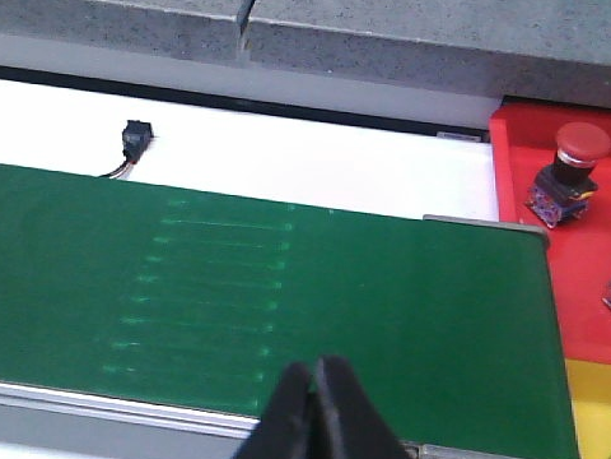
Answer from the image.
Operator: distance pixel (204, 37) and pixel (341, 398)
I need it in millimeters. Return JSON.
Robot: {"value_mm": 465}
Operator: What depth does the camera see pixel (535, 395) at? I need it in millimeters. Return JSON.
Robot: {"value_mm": 316}
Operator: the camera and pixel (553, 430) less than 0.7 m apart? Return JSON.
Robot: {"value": true}
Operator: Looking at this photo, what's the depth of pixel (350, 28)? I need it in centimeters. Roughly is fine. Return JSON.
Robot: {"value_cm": 50}
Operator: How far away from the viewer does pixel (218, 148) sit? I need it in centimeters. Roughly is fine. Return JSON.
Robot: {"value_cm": 54}
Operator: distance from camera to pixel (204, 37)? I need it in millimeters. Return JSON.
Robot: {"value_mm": 515}
